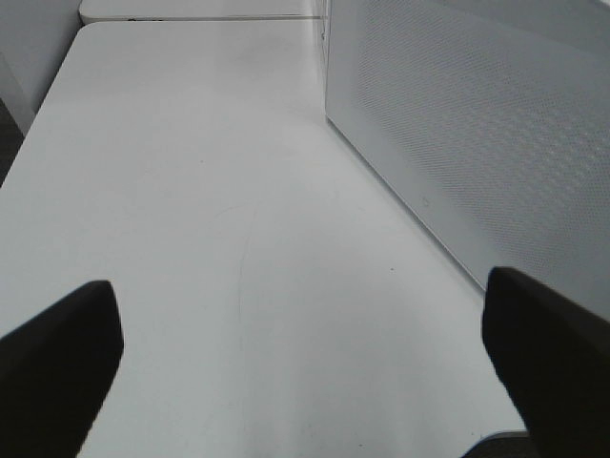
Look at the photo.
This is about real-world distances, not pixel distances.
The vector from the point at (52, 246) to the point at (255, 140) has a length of 23.2 cm.
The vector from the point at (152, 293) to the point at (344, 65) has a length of 28.4 cm.
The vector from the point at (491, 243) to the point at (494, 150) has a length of 7.9 cm.
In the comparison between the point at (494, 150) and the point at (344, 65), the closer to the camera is the point at (494, 150).
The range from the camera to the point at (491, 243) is 36.8 cm.
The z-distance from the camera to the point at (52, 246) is 44.0 cm.
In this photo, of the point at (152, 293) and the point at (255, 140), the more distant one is the point at (255, 140).
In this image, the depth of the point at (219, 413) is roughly 34.3 cm.
